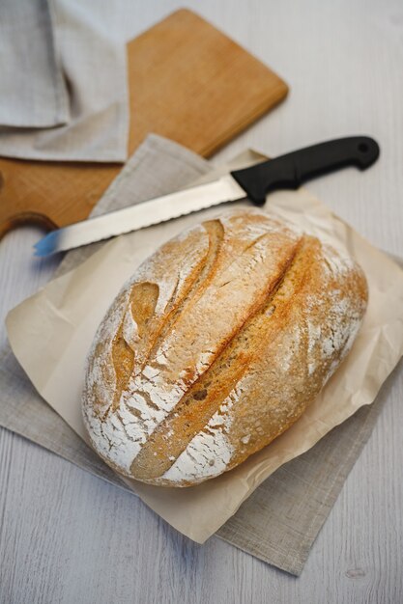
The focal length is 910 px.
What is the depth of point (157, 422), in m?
0.673
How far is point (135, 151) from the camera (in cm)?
84.8
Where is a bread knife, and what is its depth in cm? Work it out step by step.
Location: (219, 191)
Opposite edges: (34, 246), (376, 145)
Apparent size = sqrt((376 - 34)^2 + (246 - 145)^2) = 357 px
Physical size: about 31.7 cm
Distance = focal length * physical size / apparent size = 910 * 31.7 / 357 = 80.8 cm
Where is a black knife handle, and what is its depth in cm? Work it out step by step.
Location: (306, 165)
Opposite edges: (241, 184), (378, 146)
Apparent size = sqrt((378 - 241)^2 + (184 - 146)^2) = 142 px
Physical size: about 12.8 cm
Distance = focal length * physical size / apparent size = 910 * 12.8 / 142 = 82.0 cm
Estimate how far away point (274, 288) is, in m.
0.703
